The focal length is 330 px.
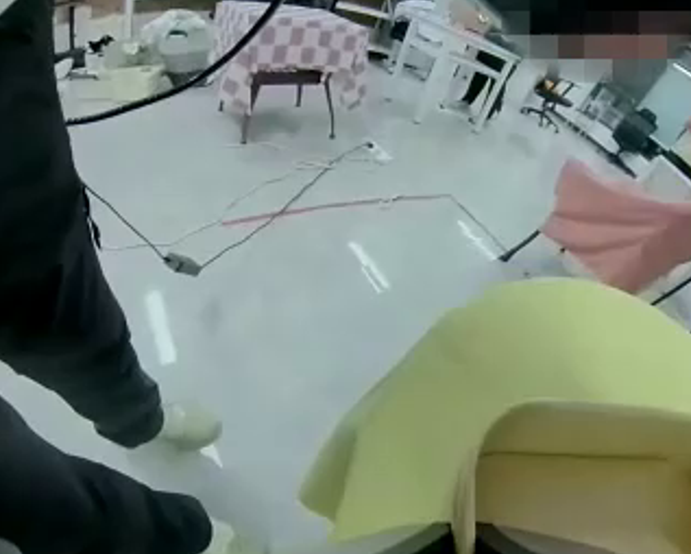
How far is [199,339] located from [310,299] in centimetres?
37.7

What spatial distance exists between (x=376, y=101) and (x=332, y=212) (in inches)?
70.30

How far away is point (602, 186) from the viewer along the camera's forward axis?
3.458 feet

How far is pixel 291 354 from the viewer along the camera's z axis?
1.016 m

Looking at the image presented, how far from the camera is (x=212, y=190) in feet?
5.182

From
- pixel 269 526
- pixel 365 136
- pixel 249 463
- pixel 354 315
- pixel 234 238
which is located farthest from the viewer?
pixel 365 136

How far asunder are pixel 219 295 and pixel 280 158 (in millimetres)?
985

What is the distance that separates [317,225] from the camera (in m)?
1.490

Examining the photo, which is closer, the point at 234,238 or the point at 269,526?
the point at 269,526

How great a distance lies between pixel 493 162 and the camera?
2461 mm

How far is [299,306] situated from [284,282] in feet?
0.399

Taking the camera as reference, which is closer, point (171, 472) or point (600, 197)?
point (171, 472)

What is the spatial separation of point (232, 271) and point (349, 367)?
0.553 meters

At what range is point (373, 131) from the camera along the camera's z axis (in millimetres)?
2350

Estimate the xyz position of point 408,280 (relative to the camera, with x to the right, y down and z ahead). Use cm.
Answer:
(24.8, 0.8, 133.1)

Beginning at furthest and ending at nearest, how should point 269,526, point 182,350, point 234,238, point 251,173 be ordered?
point 251,173, point 234,238, point 182,350, point 269,526

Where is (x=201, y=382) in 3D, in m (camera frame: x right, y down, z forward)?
(-0.411, 0.270, 0.915)

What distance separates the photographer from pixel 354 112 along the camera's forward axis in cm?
255.9

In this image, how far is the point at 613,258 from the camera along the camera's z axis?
1072mm

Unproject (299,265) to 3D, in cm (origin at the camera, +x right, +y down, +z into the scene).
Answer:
(-16.9, -4.5, 130.4)

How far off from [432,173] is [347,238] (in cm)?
92.4

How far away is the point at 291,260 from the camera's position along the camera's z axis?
131.4 centimetres
